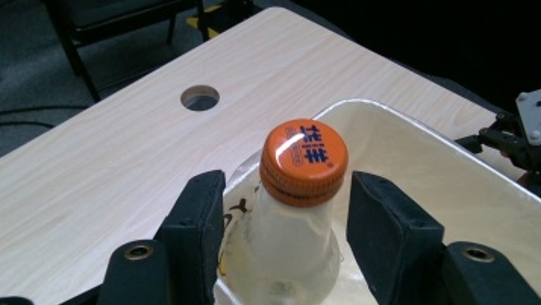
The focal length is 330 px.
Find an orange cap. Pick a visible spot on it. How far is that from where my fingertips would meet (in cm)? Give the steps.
Where the fingertips would meet: at (287, 204), depth: about 11.4 cm
Orange cap: at (305, 155), depth: about 8.5 cm
Ahead = object depth - fingertip depth = 8.5 - 11.4 = -2.9 cm
Right of the fingertips: about 0.2 cm
Down from the fingertips: about -1.4 cm
Distance = sqrt(ahead^2 + right^2 + down^2) = sqrt((-2.9)^2 + 0.2^2 + (-1.4)^2) = 3.2 cm
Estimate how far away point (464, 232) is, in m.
0.221
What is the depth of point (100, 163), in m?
0.361
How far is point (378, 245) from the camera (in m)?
0.085
